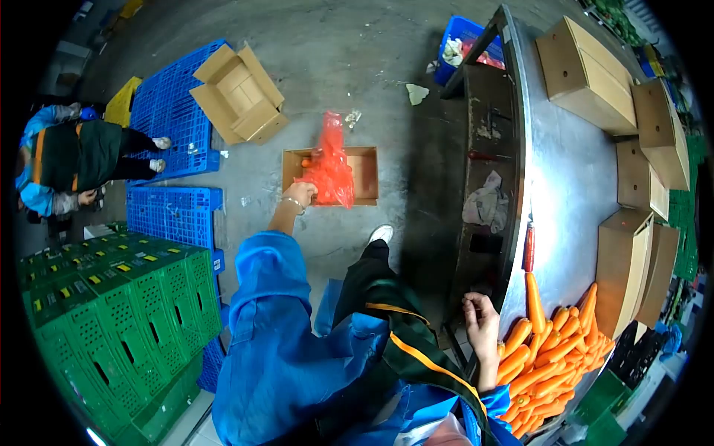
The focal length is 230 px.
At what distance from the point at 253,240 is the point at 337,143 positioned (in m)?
0.541

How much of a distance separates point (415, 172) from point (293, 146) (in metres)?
0.755

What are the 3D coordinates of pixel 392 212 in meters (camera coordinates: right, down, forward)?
(0.163, -0.023, 1.338)

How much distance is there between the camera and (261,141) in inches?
48.50

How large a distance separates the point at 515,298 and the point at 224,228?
5.491 ft

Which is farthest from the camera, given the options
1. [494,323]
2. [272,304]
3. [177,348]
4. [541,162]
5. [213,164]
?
[213,164]

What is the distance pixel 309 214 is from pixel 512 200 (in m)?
1.111

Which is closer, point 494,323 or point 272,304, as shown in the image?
point 272,304

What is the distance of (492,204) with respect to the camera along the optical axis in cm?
76.1

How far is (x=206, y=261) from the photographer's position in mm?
1207

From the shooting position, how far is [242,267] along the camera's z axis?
0.325 meters

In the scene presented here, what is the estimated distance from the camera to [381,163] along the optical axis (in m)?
1.309

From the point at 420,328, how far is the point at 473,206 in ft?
1.715

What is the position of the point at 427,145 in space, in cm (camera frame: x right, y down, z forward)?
(36.9, -41.7, 127.5)

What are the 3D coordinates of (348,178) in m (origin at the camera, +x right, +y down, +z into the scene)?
(-0.051, -0.117, 0.708)

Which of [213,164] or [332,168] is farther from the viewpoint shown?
[213,164]

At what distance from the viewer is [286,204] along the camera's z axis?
467 millimetres

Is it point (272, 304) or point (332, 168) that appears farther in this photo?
point (332, 168)

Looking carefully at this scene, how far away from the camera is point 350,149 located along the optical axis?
43.32 inches

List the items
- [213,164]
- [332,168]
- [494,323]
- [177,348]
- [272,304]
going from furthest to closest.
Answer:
[213,164] → [177,348] → [332,168] → [494,323] → [272,304]

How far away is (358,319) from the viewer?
0.917 ft

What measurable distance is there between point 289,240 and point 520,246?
1.707 feet

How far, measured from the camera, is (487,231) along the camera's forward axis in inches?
32.25
